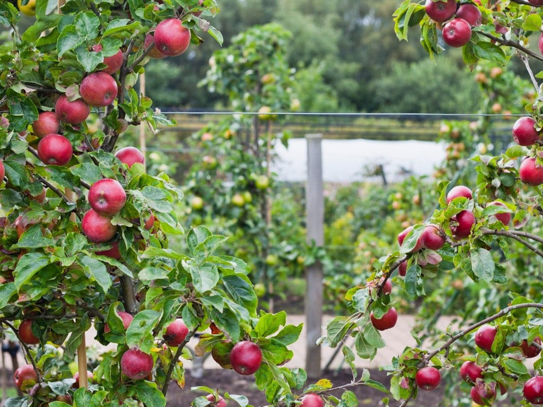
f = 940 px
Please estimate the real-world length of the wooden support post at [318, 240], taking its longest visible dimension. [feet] 4.0 ft
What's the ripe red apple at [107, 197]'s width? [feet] 0.2 ft
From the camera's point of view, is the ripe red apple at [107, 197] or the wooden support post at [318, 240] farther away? the wooden support post
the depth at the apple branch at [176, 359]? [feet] 6.1 ft
